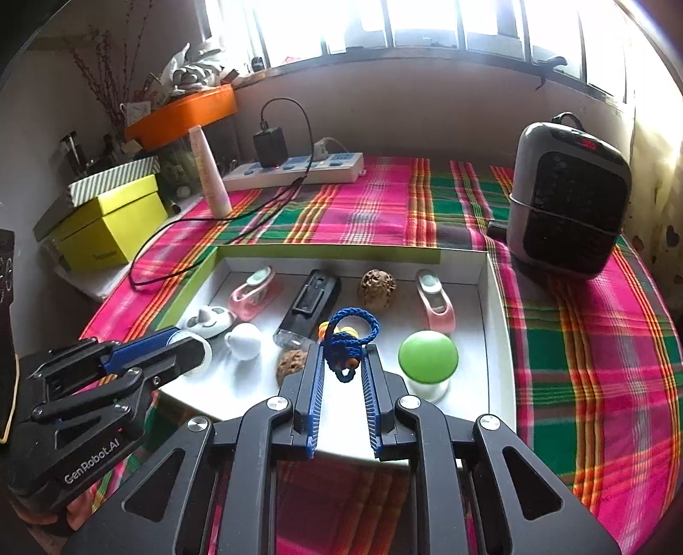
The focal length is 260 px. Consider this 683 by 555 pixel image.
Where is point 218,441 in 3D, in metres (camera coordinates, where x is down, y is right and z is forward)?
(0.047, -0.037, 0.063)

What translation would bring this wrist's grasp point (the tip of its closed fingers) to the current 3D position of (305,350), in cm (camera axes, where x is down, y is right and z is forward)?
(0.4, -2.3, 3.5)

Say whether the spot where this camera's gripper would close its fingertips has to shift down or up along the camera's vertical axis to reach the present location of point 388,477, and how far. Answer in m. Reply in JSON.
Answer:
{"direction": "down", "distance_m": 0.067}

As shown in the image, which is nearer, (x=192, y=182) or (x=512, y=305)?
(x=512, y=305)

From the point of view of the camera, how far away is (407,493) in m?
0.105

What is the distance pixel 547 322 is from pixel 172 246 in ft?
1.486

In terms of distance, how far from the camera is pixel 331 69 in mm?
395

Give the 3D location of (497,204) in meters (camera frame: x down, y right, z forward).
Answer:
(-0.107, 0.205, 0.286)

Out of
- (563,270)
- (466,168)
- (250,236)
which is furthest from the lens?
(466,168)

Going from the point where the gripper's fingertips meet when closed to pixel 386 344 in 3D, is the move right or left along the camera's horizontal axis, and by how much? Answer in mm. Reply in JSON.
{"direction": "right", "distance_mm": 30}

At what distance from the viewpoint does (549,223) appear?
15.9 cm

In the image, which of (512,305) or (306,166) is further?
(306,166)

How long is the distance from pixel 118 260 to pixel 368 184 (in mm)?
433

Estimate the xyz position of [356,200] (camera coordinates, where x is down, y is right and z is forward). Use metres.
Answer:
(-0.111, 0.021, 0.324)

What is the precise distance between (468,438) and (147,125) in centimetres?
65.6

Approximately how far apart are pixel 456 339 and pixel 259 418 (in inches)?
5.59

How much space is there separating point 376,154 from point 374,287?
1.393 feet

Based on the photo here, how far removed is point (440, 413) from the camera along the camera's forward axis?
72 millimetres

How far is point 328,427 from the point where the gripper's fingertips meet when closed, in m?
0.049

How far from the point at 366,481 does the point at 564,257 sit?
0.231 meters

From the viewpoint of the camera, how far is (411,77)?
0.364m

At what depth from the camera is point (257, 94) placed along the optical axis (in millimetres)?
461

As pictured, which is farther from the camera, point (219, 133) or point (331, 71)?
point (219, 133)

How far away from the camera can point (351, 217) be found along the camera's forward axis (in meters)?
0.291

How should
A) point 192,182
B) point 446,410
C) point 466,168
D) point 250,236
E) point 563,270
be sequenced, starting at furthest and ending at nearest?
1. point 192,182
2. point 466,168
3. point 250,236
4. point 563,270
5. point 446,410

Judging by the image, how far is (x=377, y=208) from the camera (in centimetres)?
30.5

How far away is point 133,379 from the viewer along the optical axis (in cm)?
8.7
